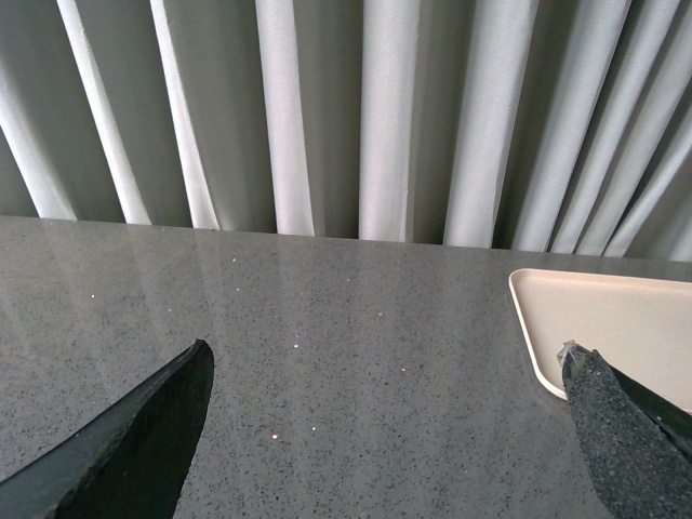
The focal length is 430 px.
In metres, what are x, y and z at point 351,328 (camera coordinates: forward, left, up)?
(0.486, -0.008, -0.070)

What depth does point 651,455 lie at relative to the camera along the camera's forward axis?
73mm

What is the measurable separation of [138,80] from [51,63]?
139 mm

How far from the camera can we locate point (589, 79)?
1.601ft

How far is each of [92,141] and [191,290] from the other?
33.5 centimetres

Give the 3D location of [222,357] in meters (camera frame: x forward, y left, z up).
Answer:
(0.444, 0.127, -0.094)

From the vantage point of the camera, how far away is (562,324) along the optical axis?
493mm

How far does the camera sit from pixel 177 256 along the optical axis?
62.3cm

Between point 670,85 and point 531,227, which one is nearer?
point 670,85

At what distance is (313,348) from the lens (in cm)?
45.6

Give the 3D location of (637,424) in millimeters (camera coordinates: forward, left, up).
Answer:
(76, -52, -28)

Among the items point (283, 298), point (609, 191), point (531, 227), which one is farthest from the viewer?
point (531, 227)

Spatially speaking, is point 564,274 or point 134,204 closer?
point 564,274

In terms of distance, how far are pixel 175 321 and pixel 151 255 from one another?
175mm

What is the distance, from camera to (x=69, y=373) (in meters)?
0.43

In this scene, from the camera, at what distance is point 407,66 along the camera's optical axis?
516 mm

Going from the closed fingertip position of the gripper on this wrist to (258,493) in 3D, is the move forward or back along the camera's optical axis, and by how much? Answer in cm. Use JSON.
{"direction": "forward", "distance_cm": 21.9}

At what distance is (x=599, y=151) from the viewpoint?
1.765 ft

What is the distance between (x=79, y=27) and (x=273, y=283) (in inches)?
15.62

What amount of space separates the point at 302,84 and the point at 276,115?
57mm

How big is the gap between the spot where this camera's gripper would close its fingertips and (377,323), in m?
0.39

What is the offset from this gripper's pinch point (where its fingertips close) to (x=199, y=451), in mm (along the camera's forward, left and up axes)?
(248, 128, -130)

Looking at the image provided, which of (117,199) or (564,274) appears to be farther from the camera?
(117,199)

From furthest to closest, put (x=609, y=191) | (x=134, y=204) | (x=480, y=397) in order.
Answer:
1. (x=134, y=204)
2. (x=609, y=191)
3. (x=480, y=397)

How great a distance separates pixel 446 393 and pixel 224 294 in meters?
0.29

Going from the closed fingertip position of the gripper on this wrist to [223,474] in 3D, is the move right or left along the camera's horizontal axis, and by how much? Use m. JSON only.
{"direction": "left", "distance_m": 0.104}

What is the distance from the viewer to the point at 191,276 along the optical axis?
57.7 centimetres
